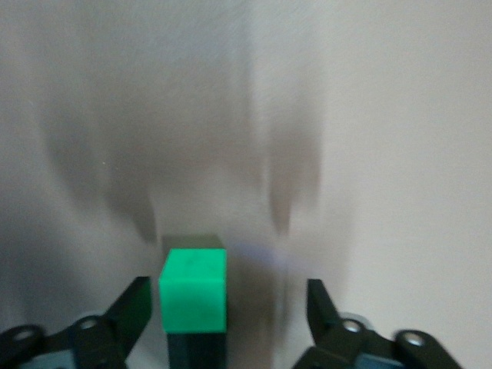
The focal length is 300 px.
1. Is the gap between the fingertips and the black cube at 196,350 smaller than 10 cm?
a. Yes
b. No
a.
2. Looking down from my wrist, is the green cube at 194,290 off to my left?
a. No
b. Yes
b.
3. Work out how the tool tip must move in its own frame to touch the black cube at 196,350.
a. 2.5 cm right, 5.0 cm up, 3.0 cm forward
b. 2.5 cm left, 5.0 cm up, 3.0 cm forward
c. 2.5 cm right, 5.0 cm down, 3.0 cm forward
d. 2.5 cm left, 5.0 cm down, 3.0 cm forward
d.
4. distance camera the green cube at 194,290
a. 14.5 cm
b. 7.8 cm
a.
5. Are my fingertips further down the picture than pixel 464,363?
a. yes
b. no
b.
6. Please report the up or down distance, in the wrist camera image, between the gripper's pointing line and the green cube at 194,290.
1.3 cm up
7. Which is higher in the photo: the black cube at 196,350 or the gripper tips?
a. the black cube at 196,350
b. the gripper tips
b.
